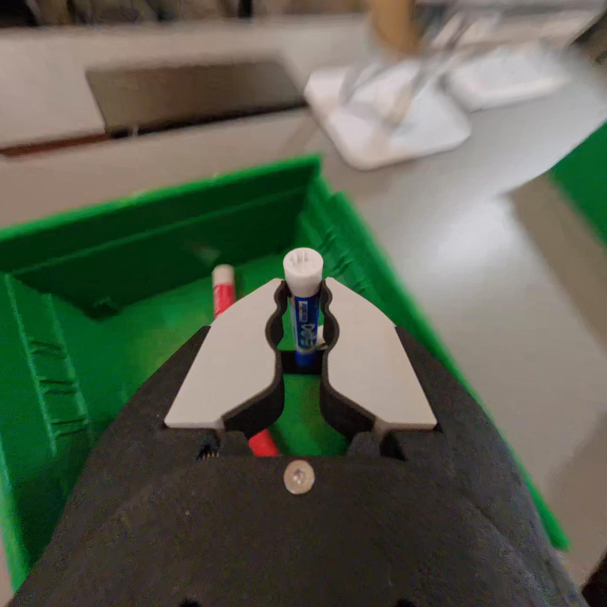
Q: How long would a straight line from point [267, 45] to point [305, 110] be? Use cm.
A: 13.0 centimetres.
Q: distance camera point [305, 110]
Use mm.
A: 353 millimetres.
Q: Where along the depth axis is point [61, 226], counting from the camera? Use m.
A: 0.137 metres.
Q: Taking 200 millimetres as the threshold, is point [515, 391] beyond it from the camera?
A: Yes.
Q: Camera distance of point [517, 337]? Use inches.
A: 11.9 inches.
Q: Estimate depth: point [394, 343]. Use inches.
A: 3.5 inches.
